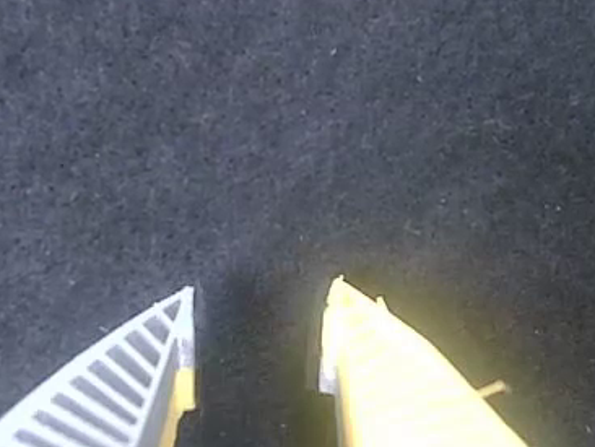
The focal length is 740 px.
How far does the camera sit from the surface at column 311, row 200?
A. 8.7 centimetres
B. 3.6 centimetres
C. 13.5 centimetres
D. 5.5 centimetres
C

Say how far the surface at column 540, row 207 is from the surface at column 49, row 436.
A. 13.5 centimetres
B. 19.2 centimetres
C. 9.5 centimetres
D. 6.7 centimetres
C

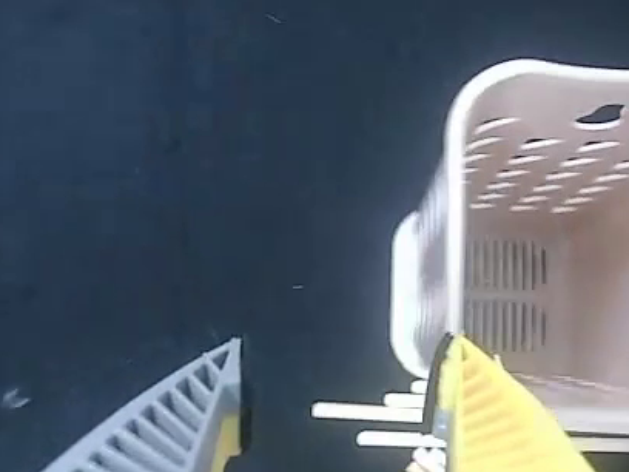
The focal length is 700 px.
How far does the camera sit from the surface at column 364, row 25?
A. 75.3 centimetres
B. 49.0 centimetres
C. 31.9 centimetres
C

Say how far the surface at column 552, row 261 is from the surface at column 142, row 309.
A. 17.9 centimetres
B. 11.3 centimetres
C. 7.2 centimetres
A

